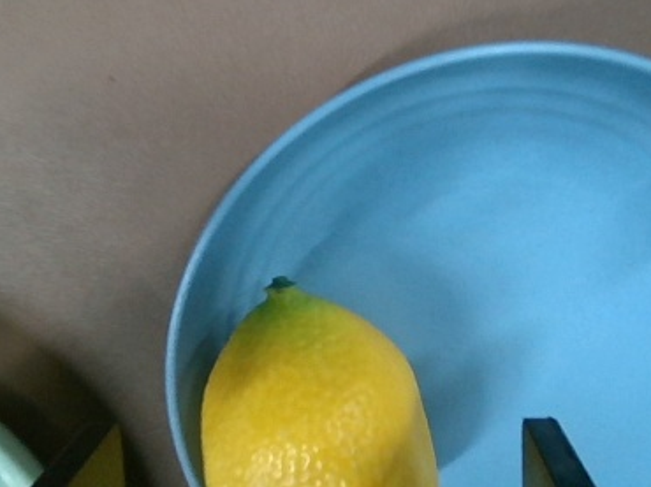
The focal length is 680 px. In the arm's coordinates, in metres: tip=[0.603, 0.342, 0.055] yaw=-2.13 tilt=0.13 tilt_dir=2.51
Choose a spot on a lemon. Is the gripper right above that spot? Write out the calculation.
Lemon: at (322, 454)
Going straight down, the gripper lands at: (323, 429)
Offset right in the picture ≈ 0.000 m
Offset up in the picture ≈ -0.001 m
Picture right, in the arm's axes = (cos(yaw), sin(yaw)) = (cos(-2.13), sin(-2.13)) = (-0.531, -0.848)
Picture up, in the arm's axes = (-sin(yaw), cos(yaw)) = (0.848, -0.531)
Move = offset right × picture right + offset up × picture up = 0.000 × (-0.531, -0.848) + (-0.001) × (0.848, -0.531) = (-0.001, 0.001) m
Target = tip + move = (0.603, 0.342) + (-0.001, 0.001) = (0.602, 0.343) m
Length of the move = √((-0.001)² + 0.001²) = 0.001 m
Lined up (within 0.02 m)? 0.001 < 0.02, so yes
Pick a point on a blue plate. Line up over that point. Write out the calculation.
Blue plate: at (611, 268)
Going straight down, the gripper lands at: (323, 429)
Offset right in the picture ≈ 0.083 m
Offset up in the picture ≈ 0.022 m
Picture right, in the arm's axes = (cos(yaw), sin(yaw)) = (cos(-2.13), sin(-2.13)) = (-0.531, -0.848)
Picture up, in the arm's axes = (-sin(yaw), cos(yaw)) = (0.848, -0.531)
Move = offset right × picture right + offset up × picture up = 0.083 × (-0.531, -0.848) + 0.022 × (0.848, -0.531) = (-0.025, -0.082) m
Target = tip + move = (0.603, 0.342) + (-0.025, -0.082) = (0.578, 0.260) m
Length of the move = √((-0.025)² + (-0.082)²) = 0.086 m
Lined up already (within 0.02 m)? 0.086 ≥ 0.02, so no
